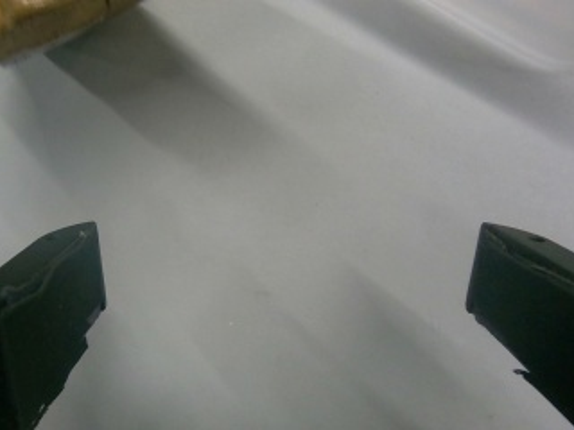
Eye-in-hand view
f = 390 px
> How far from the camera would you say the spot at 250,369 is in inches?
4.7
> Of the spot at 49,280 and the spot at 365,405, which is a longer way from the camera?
spot at 365,405
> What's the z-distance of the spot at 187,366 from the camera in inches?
4.6
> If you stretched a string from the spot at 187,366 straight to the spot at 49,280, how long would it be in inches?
2.6
